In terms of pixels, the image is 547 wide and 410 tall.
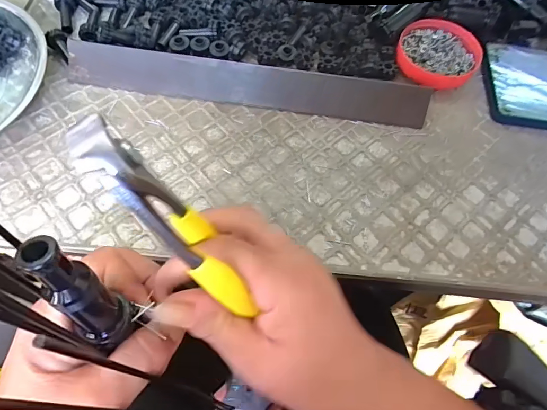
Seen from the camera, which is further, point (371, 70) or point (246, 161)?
point (371, 70)

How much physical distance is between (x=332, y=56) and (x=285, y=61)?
46 millimetres

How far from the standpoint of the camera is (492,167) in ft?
1.108

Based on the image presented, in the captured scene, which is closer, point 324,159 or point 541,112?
point 324,159

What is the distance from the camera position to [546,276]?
0.290 m

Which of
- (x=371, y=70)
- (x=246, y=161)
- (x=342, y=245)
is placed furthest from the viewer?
(x=371, y=70)

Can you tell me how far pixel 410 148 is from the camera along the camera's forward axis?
340 millimetres

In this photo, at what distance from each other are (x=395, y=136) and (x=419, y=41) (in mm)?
125

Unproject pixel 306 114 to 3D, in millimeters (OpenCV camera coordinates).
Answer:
(30, -83, 349)

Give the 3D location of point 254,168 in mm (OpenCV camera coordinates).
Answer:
(-16, -31, 317)

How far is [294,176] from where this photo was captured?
315 millimetres

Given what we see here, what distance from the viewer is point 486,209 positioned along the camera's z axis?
31.6cm

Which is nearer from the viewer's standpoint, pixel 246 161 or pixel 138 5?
pixel 246 161

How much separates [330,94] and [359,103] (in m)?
0.027

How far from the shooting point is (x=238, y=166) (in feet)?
1.037

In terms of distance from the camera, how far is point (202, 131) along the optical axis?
330 millimetres

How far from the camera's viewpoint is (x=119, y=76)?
0.345 metres

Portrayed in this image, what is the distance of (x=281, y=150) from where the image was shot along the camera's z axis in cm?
32.6

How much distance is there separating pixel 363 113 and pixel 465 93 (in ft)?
0.374

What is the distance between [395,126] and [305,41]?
0.393ft

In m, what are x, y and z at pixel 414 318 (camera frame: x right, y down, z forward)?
(0.344, 0.276, 0.931)

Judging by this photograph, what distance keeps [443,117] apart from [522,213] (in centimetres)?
10.9

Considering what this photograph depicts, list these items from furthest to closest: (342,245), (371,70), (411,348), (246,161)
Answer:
1. (411,348)
2. (371,70)
3. (246,161)
4. (342,245)
